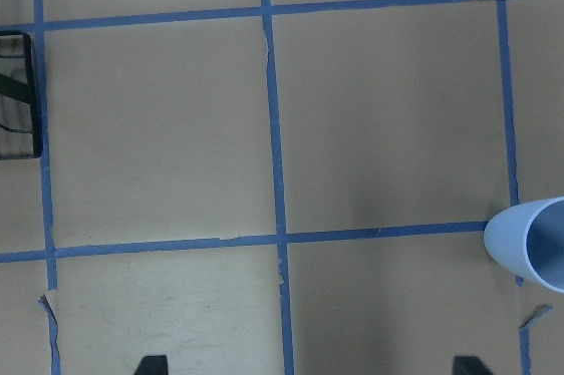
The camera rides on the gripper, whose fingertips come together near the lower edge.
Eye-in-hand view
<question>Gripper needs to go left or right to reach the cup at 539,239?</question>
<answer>Right.</answer>
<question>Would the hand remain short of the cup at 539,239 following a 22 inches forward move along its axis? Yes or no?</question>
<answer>No.</answer>
